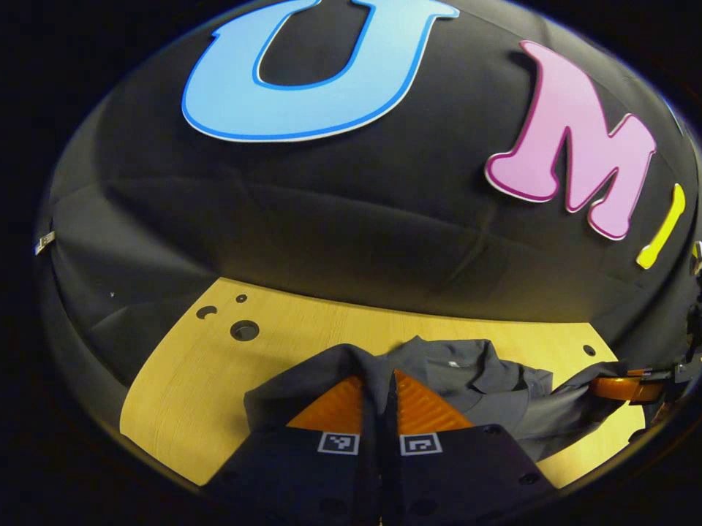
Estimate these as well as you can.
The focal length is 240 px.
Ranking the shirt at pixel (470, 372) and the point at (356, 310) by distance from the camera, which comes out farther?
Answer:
the point at (356, 310)
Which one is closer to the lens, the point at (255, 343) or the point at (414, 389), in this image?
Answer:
the point at (414, 389)
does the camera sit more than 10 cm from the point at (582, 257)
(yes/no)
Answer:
yes
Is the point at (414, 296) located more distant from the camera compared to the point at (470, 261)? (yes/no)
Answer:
yes
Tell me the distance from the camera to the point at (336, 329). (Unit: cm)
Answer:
40.5 cm
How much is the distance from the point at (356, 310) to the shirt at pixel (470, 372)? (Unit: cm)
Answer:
25.4 cm
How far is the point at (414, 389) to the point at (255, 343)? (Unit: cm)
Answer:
32.2 cm
